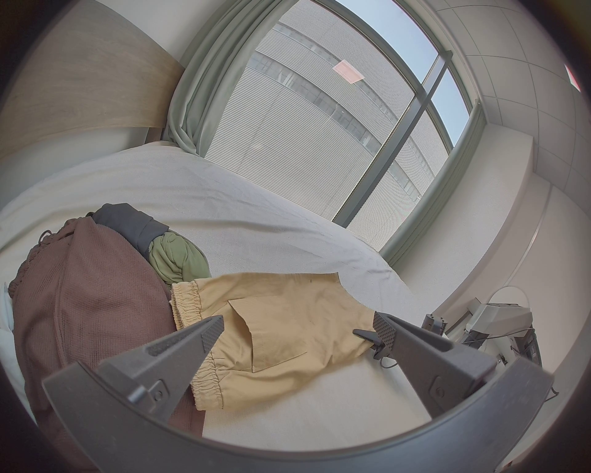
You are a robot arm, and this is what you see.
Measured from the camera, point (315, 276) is 459mm away.
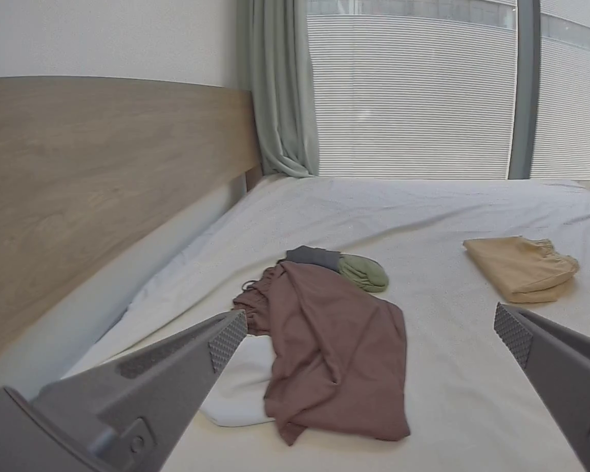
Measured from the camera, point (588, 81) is 805mm away.
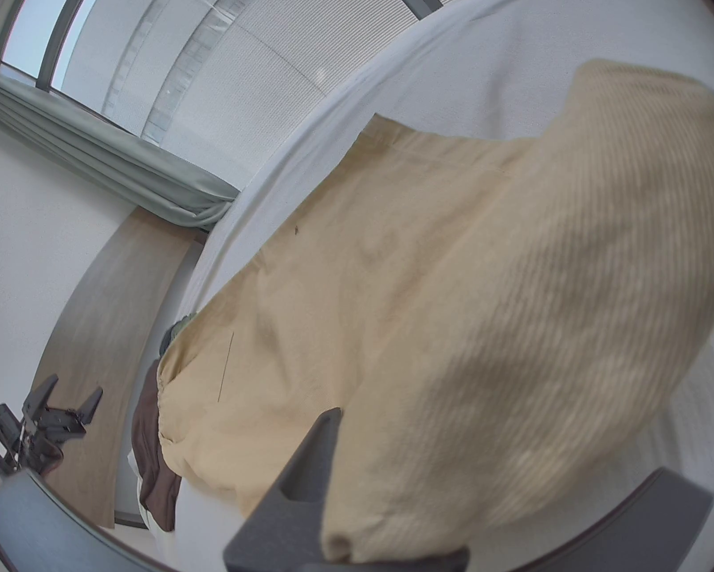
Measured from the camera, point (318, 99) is 903mm away.
